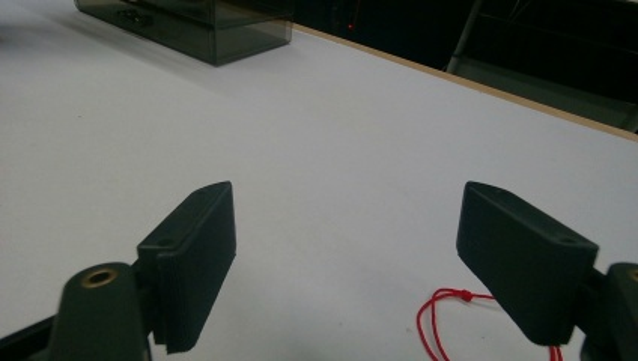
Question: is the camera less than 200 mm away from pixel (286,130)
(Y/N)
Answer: N

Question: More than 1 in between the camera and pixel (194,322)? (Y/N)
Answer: Y

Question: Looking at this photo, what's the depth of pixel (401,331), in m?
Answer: about 0.139 m

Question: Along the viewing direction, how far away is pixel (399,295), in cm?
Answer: about 15.3 cm

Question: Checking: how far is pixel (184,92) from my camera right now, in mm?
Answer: about 280 mm

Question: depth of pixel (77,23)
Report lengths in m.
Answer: about 0.373 m

